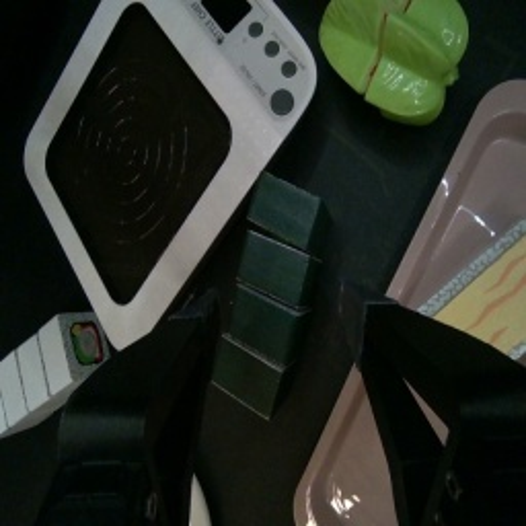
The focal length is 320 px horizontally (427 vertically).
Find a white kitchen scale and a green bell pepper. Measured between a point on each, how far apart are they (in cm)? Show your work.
White kitchen scale: pixel (177, 157), depth ≈ 19.9 cm
Green bell pepper: pixel (401, 52), depth ≈ 15.3 cm
Gap across the image ≈ 12.2 cm
Depth gap = 19.9 − 15.3 = 4.6 cm
Total distance = √(gap across the image² + depth gap²) = √(12.2² + 4.6²) = 13.0 cm
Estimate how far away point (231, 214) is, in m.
0.186
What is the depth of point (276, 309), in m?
0.170
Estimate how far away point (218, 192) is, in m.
0.189
